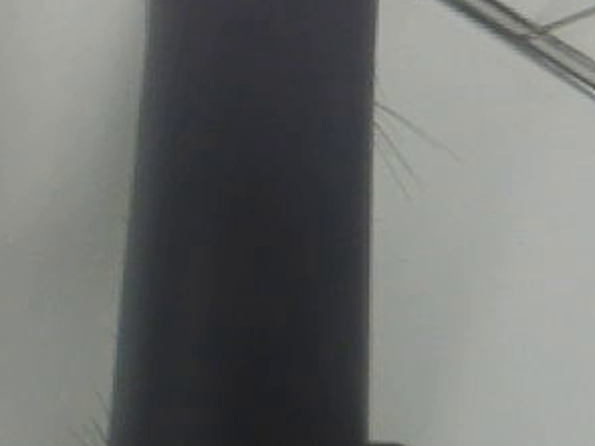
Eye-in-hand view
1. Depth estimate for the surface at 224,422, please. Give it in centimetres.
9.5
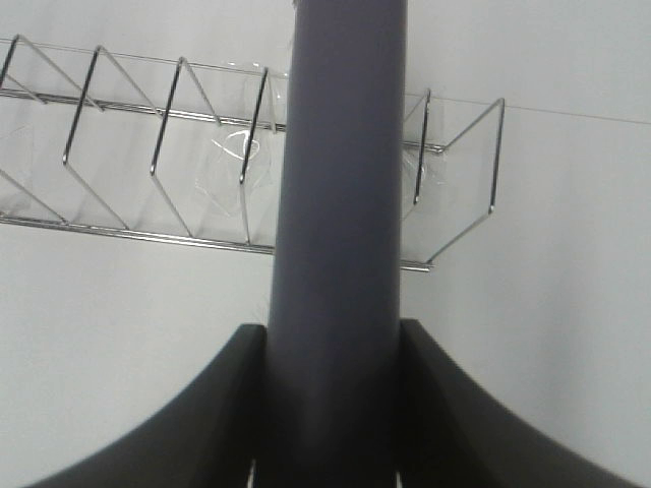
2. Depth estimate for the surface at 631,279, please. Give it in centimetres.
33.6
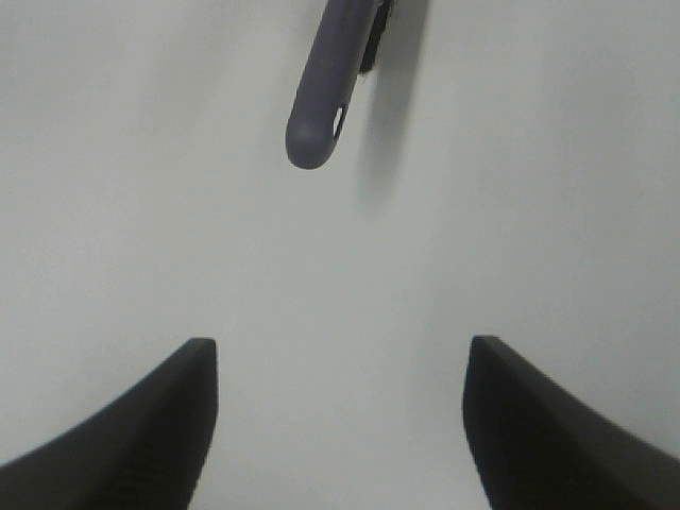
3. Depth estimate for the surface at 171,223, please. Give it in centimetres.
40.8
